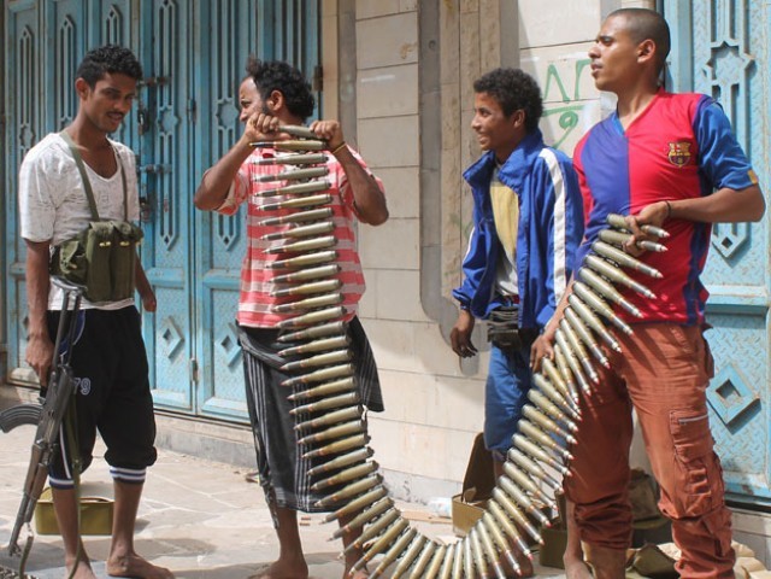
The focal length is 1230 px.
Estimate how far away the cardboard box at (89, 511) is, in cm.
594.1
